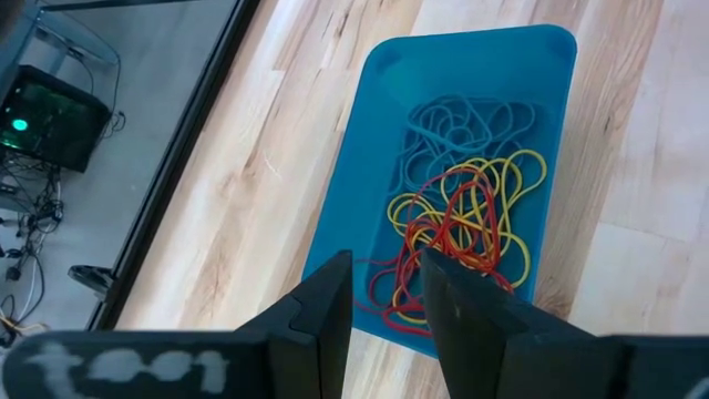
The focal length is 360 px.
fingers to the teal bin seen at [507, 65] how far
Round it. Roughly 0.18 metres
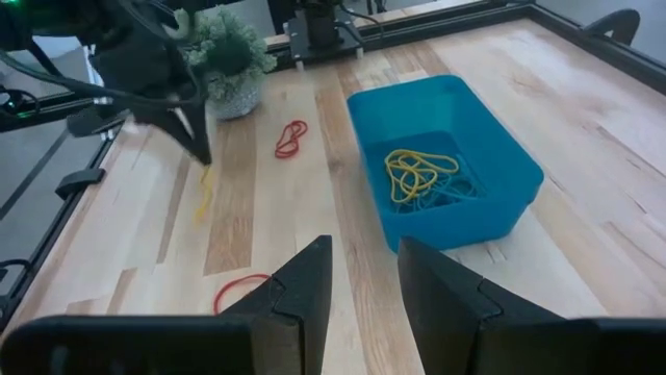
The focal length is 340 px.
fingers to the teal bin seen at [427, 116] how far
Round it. Roughly 0.32 metres
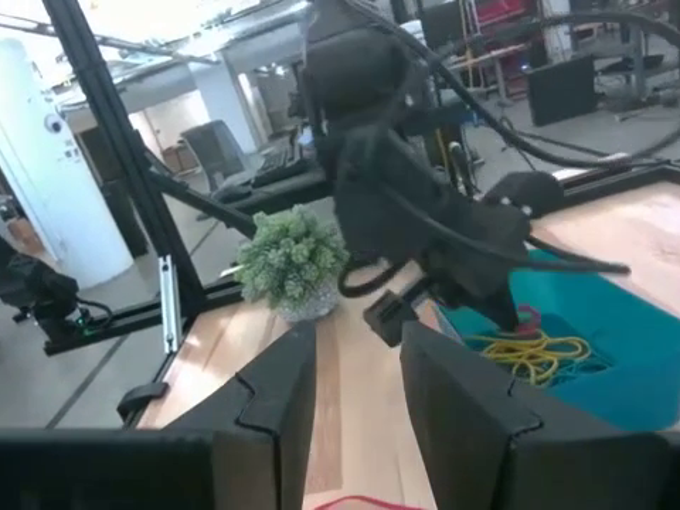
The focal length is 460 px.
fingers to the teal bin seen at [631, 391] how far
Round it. Roughly 0.25 metres
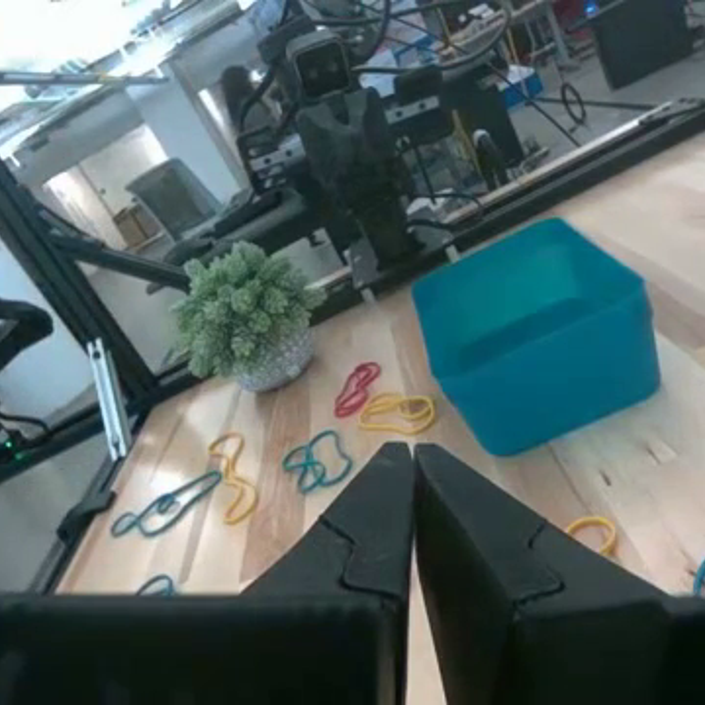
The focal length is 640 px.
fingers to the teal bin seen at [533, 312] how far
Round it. Roughly 0.40 metres
